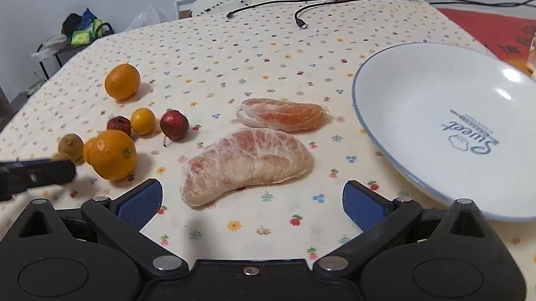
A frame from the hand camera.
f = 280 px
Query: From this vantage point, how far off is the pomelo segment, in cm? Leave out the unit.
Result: 18.9
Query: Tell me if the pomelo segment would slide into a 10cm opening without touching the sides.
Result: yes
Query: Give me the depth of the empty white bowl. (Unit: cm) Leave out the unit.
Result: 21.8
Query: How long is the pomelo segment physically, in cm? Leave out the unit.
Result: 8.5
